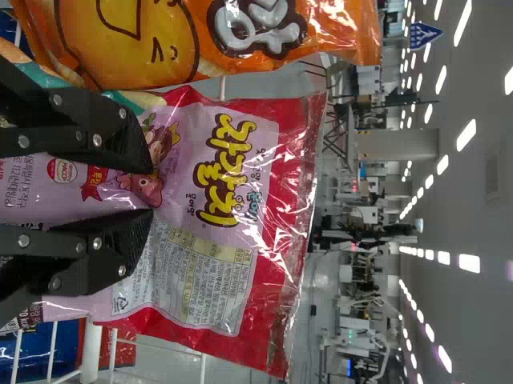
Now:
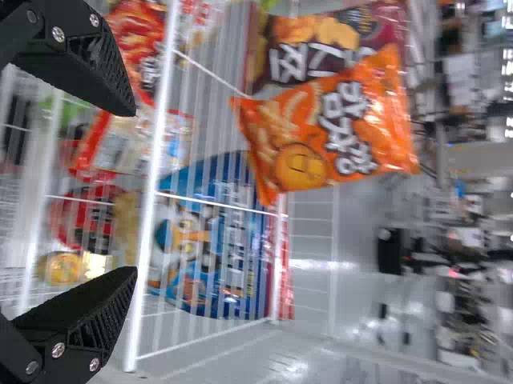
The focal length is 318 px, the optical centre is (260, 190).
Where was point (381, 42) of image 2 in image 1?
out of view
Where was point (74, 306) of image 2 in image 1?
on the gripper
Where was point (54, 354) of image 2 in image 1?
on the gripper
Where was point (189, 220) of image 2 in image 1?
out of view
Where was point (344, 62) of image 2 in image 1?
out of view
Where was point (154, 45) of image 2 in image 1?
out of view
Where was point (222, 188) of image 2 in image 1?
out of view
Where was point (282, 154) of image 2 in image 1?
out of view
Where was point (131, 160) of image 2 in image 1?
out of view
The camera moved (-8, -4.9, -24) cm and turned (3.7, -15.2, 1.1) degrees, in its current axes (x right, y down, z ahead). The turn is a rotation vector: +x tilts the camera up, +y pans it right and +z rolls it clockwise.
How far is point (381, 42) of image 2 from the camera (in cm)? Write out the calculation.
Same point in image 1: out of view, so can't triangulate
Depth ≈ 43.6 cm
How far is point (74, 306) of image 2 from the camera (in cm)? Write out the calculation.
Same point in image 1: it moves with the camera, so can't triangulate
Depth ≈ 11.8 cm
